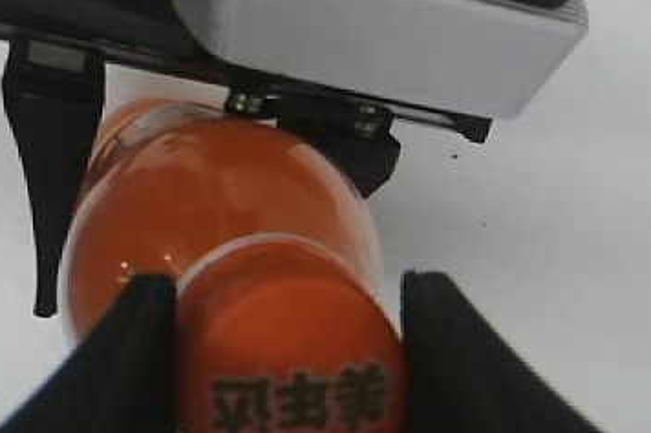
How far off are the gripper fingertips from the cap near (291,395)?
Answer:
~0.6 inches
